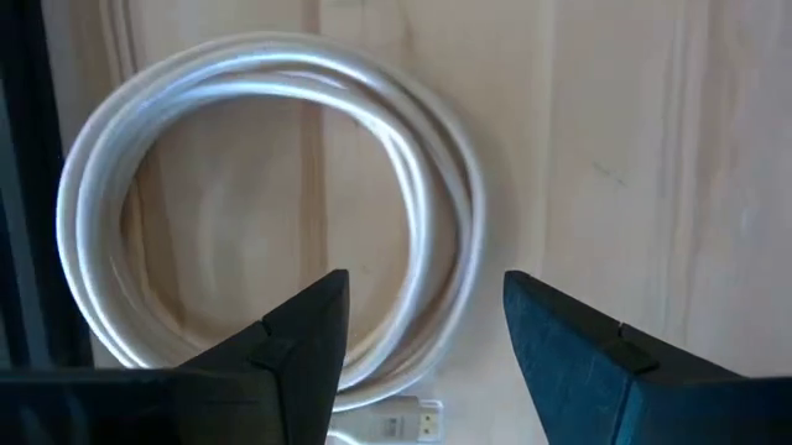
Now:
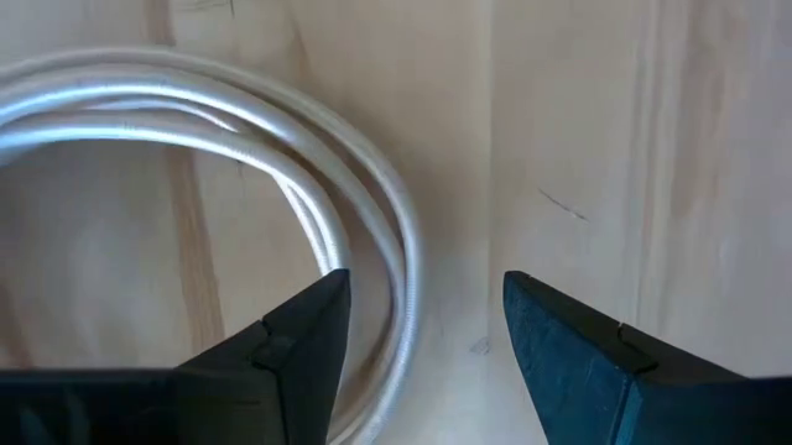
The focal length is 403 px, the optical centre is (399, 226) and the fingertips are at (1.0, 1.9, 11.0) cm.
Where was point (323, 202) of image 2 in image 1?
[414, 152]
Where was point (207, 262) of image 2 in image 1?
[321, 206]
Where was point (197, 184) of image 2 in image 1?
[322, 142]
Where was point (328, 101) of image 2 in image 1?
[426, 81]
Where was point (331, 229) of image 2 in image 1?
[419, 177]
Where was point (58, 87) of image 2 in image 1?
[232, 56]
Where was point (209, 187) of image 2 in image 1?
[330, 143]
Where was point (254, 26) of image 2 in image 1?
[377, 22]
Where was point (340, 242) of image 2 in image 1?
[430, 188]
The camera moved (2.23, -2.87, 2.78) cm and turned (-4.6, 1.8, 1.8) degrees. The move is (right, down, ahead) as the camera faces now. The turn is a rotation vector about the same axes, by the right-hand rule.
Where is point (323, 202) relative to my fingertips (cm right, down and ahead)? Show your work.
In image 1: (414, 152)
Lens distortion: small
Without the rotation = (414, 152) rotated by (4.6, -1.8, -1.8) degrees = (399, 118)
Parallax in y = 118 - 202 = -84 px
Pixels from centre = 118 - 226 = -108 px
Depth = (focal length * move down - pixels from centre * move ahead) / parallax = (403 * (-2.87) - (-108) * 2.78) / (-84) = (-1156.61 - (-300.24)) / (-84) = -856.37 / (-84) = 10.2 cm
Right of the camera = (x - centre x) * depth / focal length = (323 - 399) * 10.2 / 403 = -1.9 cm
Down from the camera = (y - centre y) * depth / focal length = (202 - 226) * 10.2 / 403 = -0.6 cm
From the fingertips = (right, down, depth) - fingertips = (-1.9, -0.6, 10.2) - (1.0, 1.9, 11.0) = (-2.9, -2.5, -0.8) cm
Is that point where the fingertips would close? no
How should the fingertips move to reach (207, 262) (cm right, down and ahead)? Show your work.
In image 1: (321, 206)
Lens distortion: small
Without the rotation = (321, 206) rotated by (4.6, -1.8, -1.8) degrees = (306, 176)
Parallax in x = 306 - 207 = 99 px
Pixels from centre = 306 - 399 = -93 px
Depth = (focal length * move right - pixels from centre * move ahead) / parallax = (403 * 2.23 - (-93) * 2.78) / 99 = (898.69 - (-258.54)) / 99 = 1157.23 / 99 = 11.7 cm
Right of the camera = (x - centre x) * depth / focal length = (207 - 399) * 11.7 / 403 = -5.6 cm
Down from the camera = (y - centre y) * depth / focal length = (262 - 226) * 11.7 / 403 = 1.0 cm
From the fingertips = (right, down, depth) - fingertips = (-5.6, 1.0, 11.7) - (1.0, 1.9, 11.0) = (-6.6, -0.9, 0.7) cm
Is that point where the fingertips would close? no
